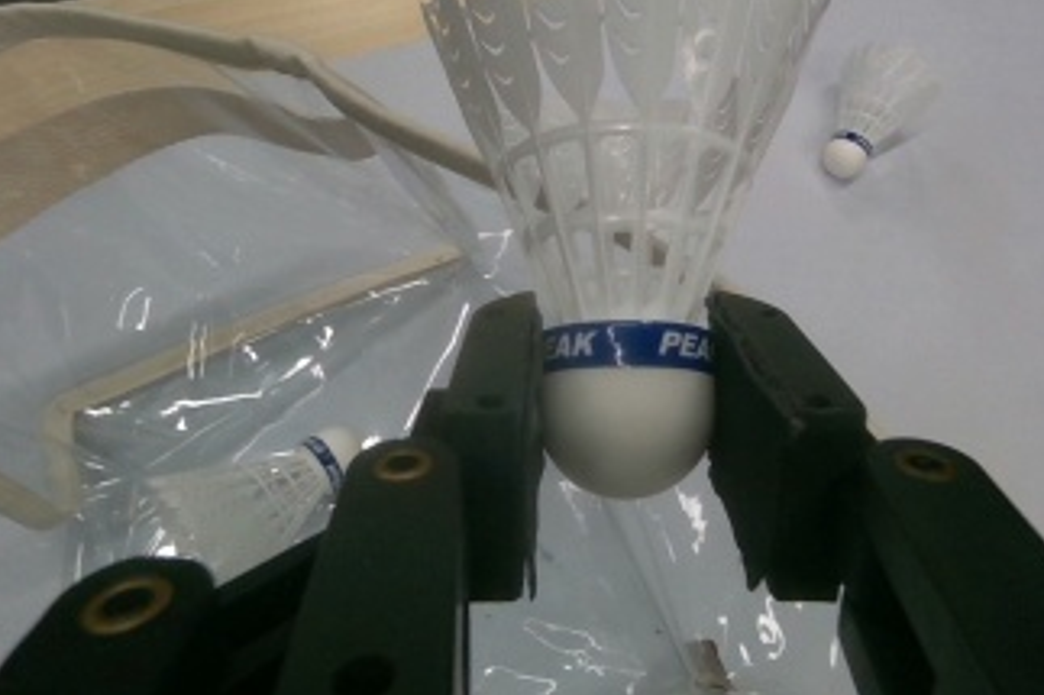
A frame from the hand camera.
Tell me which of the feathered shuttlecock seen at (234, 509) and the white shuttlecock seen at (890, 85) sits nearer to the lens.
Closer: the feathered shuttlecock

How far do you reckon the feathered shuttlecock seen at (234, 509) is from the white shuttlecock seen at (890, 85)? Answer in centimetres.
About 42.4 centimetres, straight-line.

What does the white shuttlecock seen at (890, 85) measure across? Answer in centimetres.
Approximately 4.7 centimetres.

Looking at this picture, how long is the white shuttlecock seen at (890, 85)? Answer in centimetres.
It comes to about 7.7 centimetres.

